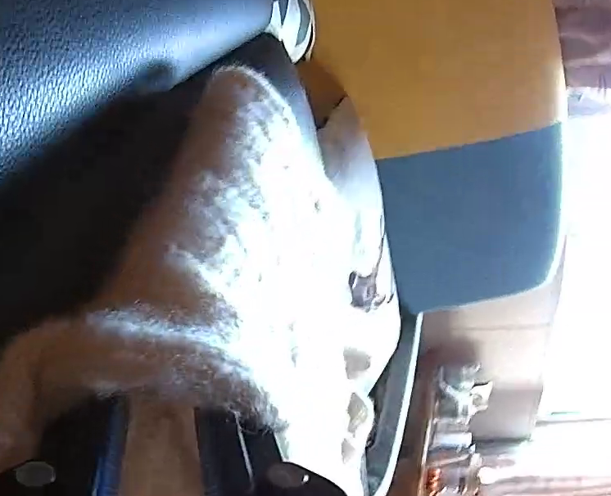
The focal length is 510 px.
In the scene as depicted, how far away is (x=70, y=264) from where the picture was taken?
129 mm

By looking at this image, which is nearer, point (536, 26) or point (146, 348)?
point (146, 348)

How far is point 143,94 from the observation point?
0.171 meters

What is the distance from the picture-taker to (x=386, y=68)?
81.4cm

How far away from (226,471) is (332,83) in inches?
31.89

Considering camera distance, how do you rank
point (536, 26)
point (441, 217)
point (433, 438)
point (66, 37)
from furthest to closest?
point (433, 438)
point (441, 217)
point (536, 26)
point (66, 37)

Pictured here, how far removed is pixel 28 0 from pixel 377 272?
0.758 metres

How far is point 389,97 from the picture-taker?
84.2 cm

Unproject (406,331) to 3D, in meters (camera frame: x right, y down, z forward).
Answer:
(0.227, 0.180, 1.080)

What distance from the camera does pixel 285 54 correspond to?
318mm

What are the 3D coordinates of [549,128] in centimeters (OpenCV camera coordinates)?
(48.8, -21.9, 87.5)

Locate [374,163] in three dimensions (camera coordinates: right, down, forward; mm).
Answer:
(120, -140, 839)

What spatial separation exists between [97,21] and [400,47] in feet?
2.428

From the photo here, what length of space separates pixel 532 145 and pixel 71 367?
0.963 metres

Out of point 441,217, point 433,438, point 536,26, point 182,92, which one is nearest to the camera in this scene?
point 182,92

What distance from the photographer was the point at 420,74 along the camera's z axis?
81.9 cm

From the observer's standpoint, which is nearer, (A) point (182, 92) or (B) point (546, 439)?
(A) point (182, 92)

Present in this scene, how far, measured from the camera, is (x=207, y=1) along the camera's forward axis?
22.0cm

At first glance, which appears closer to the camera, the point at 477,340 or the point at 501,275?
the point at 501,275

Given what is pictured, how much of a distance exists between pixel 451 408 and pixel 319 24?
111.0cm

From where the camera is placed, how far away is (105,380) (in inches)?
3.73

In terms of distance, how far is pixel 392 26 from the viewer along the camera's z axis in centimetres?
77.6
